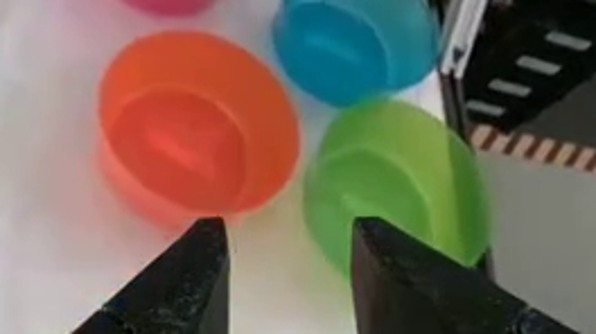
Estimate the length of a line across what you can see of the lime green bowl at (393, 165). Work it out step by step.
Real size ≈ 11.7 cm
Opposite edges: (304, 189), (480, 179)
Size in the image = √((480 − 304)² + (189 − 179)²) = 176 px
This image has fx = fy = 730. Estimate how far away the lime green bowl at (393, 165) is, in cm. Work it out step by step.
Distance from the camera = focal length × real size / size in the image = 730 × 11.7 / 176 = 48.5 cm
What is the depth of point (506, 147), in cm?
197.4
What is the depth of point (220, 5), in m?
0.53
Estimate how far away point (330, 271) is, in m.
0.45
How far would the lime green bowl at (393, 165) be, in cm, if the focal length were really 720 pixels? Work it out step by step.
Distance from the camera = focal length × real size / size in the image = 720 × 11.7 / 176 = 47.9 cm
